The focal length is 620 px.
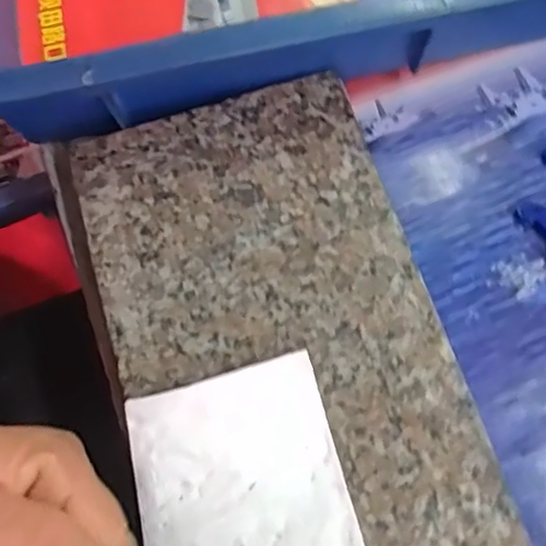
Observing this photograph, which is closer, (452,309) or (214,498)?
(214,498)

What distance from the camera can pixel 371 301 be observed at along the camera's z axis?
26.5cm

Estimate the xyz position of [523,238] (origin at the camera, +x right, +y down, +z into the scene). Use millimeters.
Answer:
(121, -18, 293)

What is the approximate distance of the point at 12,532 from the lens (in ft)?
0.658

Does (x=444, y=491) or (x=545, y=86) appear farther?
(x=545, y=86)

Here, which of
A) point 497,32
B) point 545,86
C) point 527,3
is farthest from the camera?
point 545,86

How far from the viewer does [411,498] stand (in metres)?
0.250

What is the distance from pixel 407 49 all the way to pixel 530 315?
0.444 ft

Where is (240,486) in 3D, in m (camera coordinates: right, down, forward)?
(-0.012, 0.078, 0.252)

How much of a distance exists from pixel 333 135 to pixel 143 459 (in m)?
0.158

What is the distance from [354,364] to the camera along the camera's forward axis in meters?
0.261

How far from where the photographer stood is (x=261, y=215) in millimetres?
275

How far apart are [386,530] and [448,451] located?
37 millimetres

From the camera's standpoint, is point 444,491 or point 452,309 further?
point 452,309

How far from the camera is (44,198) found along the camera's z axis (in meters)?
0.427

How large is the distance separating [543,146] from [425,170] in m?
0.063

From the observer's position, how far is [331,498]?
24.8 centimetres

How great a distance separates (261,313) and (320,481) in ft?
0.221

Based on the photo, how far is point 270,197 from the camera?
0.276 metres

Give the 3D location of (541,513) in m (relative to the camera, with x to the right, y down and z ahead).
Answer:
(0.110, 0.095, 0.268)

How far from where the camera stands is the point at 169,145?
0.930ft

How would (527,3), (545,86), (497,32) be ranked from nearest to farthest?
(527,3)
(497,32)
(545,86)

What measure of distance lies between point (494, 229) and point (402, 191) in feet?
0.155
